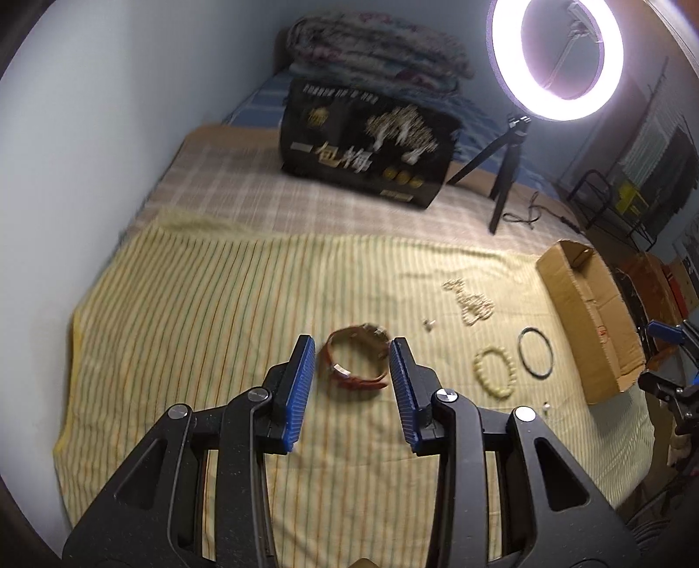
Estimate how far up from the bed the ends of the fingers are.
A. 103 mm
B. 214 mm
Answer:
A
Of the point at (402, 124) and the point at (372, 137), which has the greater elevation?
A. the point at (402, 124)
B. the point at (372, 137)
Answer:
A
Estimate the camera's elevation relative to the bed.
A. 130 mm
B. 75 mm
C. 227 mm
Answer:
C
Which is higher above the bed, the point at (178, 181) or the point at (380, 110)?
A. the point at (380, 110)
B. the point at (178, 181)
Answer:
A
